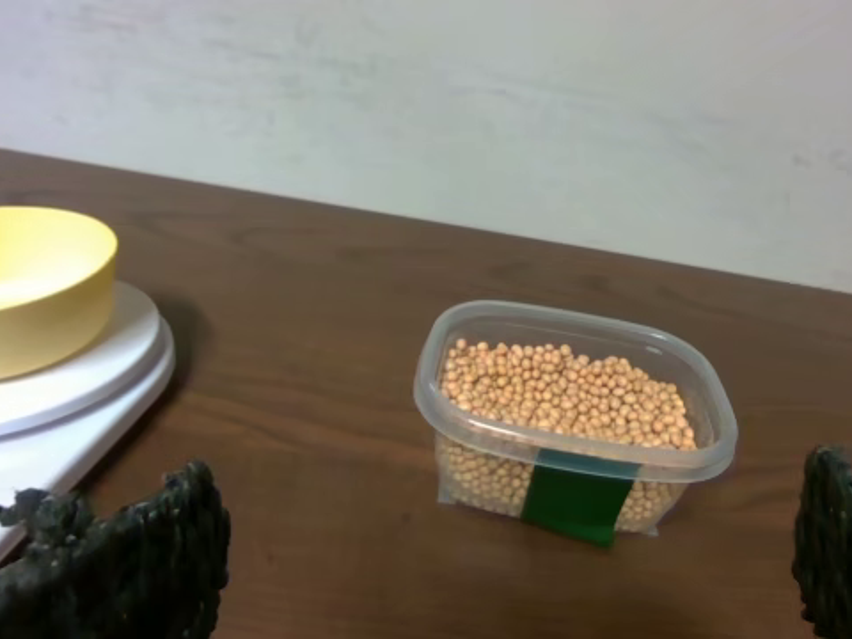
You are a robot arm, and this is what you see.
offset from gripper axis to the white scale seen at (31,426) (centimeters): left by 22 and down by 9
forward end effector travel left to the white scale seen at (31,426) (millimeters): 151
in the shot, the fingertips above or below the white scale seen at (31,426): below
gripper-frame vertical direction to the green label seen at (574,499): down
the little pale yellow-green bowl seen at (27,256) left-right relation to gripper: left
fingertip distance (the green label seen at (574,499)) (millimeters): 195
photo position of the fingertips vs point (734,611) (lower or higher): higher
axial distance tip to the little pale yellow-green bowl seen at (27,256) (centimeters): 23
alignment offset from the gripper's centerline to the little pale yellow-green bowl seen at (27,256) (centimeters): left by 27 and down by 3
